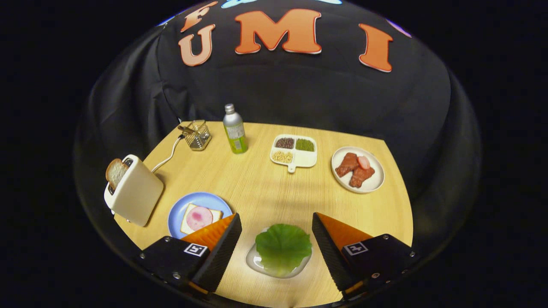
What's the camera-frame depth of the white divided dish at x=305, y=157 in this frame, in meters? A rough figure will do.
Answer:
0.47m.
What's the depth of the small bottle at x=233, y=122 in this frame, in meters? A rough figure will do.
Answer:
0.40m.
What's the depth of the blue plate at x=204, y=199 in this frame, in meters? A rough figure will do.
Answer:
0.35m.
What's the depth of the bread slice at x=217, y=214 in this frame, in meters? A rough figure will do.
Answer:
0.31m.
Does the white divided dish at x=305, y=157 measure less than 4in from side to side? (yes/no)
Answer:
No.
